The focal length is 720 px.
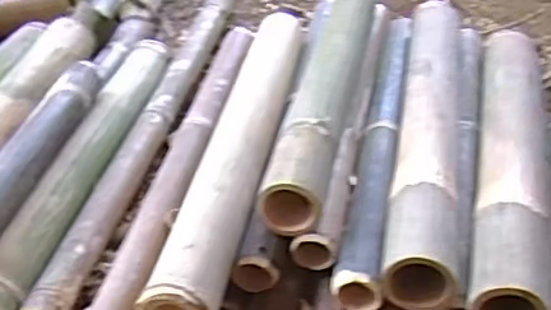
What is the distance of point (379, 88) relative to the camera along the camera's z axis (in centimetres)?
111.5

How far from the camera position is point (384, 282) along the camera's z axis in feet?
2.53

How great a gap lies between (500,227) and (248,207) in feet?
0.93

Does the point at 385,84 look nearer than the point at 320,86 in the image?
No

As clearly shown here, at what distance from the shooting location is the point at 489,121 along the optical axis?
0.98 m

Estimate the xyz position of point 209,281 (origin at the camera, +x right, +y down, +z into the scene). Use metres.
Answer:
(-0.068, 0.131, 0.739)

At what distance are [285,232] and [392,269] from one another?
0.14 m

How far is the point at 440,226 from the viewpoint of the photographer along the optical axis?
0.78 metres

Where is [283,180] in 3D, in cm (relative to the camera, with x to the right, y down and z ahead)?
(0.9, 2.8, 79.7)

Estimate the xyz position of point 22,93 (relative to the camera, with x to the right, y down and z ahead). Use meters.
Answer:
(-0.349, -0.084, 0.999)

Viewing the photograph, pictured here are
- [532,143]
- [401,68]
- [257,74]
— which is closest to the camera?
[532,143]

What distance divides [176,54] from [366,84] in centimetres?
33.7

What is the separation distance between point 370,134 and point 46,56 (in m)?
0.49

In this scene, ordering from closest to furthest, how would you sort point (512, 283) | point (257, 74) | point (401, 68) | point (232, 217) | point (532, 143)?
point (512, 283) < point (232, 217) < point (532, 143) < point (257, 74) < point (401, 68)

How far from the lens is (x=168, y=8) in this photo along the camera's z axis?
1.46 metres

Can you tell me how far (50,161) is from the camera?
3.089 feet

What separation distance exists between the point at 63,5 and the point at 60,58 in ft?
0.72

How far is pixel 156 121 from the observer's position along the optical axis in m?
1.08

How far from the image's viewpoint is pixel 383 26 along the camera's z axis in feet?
4.14

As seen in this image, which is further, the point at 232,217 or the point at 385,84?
the point at 385,84

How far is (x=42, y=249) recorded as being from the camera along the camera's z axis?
84.5 cm

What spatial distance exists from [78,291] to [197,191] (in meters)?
0.18

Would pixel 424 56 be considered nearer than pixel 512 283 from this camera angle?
No
